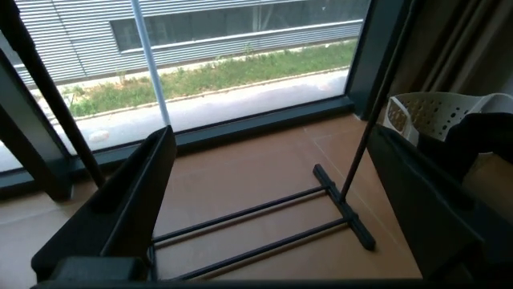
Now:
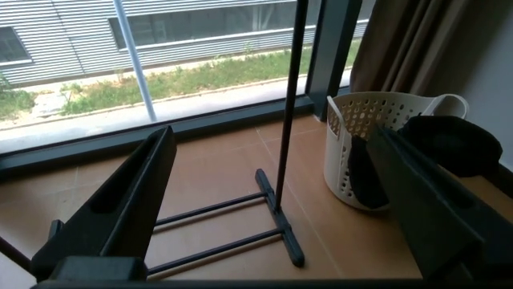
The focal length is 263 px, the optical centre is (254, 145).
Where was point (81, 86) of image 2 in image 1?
[83, 88]
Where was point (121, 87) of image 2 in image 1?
[123, 89]
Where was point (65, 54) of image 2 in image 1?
[66, 57]
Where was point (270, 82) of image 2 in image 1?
[272, 82]
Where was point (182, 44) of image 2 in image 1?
[183, 45]
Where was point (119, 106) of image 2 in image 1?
[123, 108]
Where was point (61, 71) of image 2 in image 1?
[62, 73]
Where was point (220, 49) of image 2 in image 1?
[220, 50]
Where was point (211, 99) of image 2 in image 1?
[214, 100]
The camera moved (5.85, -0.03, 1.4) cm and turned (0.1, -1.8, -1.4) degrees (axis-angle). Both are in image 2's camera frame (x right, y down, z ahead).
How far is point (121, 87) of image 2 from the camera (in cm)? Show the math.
In image 1: (123, 89)
Lens distortion: small
With the camera's turn undone = (123, 89) rotated by (-0.1, 1.8, 1.4) degrees = (135, 87)
Shift in x = 135 - 121 = 14 px
Pixels from centre = 135 - 254 = -119 px
Depth = (focal length * move right - pixels from centre * move ahead) / shift = (263 * 5.85 - (-119) * 1.4) / 14 = (1538.55 - (-166.6)) / 14 = 1705.15 / 14 = 121.8 cm
